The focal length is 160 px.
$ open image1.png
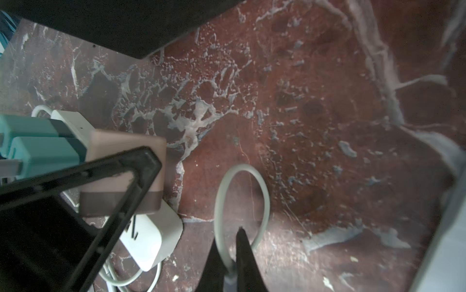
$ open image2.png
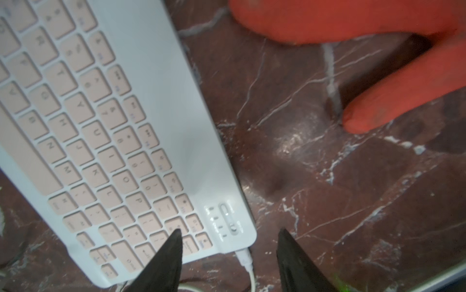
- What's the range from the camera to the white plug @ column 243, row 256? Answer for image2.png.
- 5.2 inches.
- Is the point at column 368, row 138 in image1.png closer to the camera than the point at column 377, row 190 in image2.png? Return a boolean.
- True
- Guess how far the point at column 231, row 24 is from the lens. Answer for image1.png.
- 4.6 inches.
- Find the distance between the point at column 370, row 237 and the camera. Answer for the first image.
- 3.4 inches.
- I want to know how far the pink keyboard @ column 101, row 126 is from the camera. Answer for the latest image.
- 4.1 inches.
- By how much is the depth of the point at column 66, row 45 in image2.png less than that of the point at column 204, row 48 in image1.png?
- 1.5 inches.
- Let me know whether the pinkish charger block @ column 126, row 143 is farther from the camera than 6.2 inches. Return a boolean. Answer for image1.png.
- False
